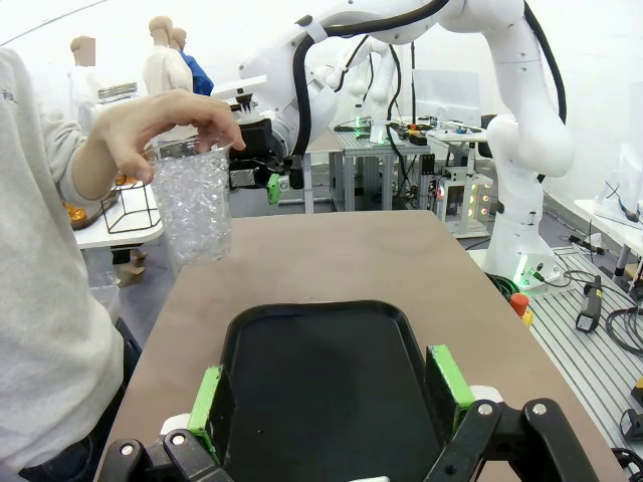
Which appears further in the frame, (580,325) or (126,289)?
(126,289)

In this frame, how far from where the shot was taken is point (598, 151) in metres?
2.471

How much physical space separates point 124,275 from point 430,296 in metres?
2.207

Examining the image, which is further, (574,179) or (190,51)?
(190,51)

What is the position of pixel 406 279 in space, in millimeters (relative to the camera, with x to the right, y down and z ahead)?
(142, 36, 654)

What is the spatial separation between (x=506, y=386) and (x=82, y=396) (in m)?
0.559

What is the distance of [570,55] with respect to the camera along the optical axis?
2450 mm

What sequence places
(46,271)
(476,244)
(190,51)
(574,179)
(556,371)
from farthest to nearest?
1. (190,51)
2. (574,179)
3. (476,244)
4. (556,371)
5. (46,271)

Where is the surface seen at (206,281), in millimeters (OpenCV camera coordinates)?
(-228, 40, 649)

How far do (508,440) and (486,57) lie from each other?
4766 mm

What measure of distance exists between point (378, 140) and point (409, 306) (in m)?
2.012

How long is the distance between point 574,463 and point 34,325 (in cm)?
47.7

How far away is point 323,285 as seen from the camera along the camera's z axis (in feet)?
2.091

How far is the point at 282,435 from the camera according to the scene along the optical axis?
0.370 m

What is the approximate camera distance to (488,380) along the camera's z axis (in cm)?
43.3

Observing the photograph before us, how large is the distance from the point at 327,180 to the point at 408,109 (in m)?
1.167

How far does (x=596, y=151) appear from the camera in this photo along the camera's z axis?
98.56 inches

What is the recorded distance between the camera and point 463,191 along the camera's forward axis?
2669 mm

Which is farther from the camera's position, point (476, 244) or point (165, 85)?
point (476, 244)

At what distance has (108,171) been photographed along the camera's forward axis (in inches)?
15.11

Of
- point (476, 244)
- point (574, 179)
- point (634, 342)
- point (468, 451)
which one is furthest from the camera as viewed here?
point (574, 179)

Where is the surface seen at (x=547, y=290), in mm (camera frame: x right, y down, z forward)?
(555, 78, 809)

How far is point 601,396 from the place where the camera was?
50.6 cm
